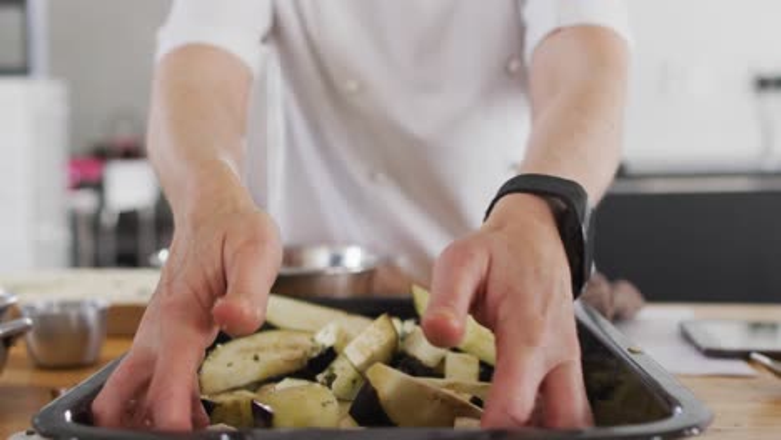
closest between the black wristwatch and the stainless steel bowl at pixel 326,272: the black wristwatch
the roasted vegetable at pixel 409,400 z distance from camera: 93.2 cm
